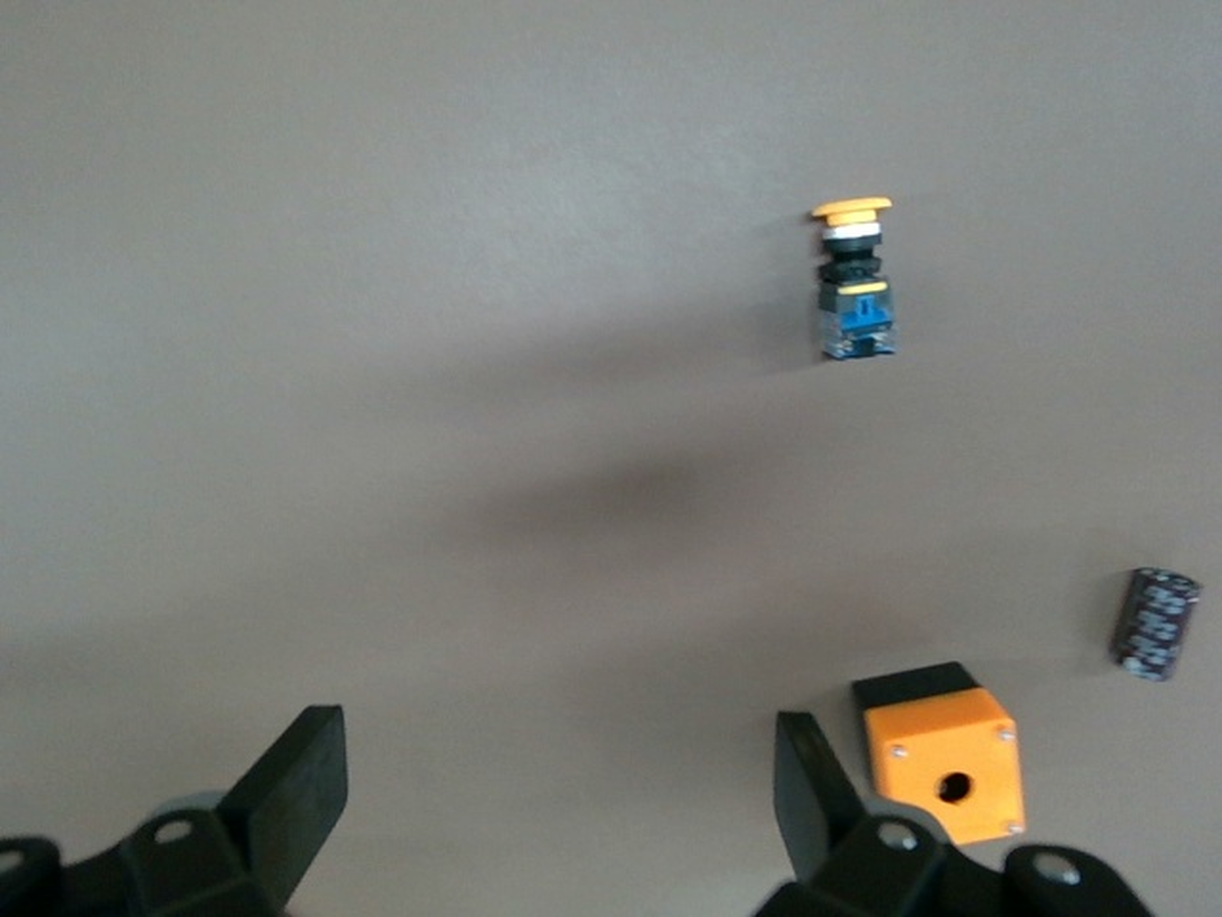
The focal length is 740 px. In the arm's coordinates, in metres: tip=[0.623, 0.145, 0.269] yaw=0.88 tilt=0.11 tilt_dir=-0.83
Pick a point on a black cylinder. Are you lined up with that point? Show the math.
Black cylinder: at (1158, 621)
Going straight down, the gripper lands at: (599, 460)
Gap right in the picture ≈ 0.330 m
Gap up in the picture ≈ -0.097 m
Picture right, in the arm's axes = (cos(yaw), sin(yaw)) = (cos(0.88), sin(0.88)) = (0.637, 0.771)
Picture up, in the arm's axes = (-sin(yaw), cos(yaw)) = (-0.771, 0.637)
Move = gap right * picture right + gap up * picture up = 0.330 * (0.637, 0.771) + (-0.097) * (-0.771, 0.637) = (0.285, 0.193) m
Target = tip + move = (0.623, 0.145) + (0.285, 0.193) = (0.908, 0.338) m
Length of the move = sqrt(0.285^2 + 0.193^2) = 0.344 m
Lined up (within 0.02 m)? 0.344 >= 0.02, so no
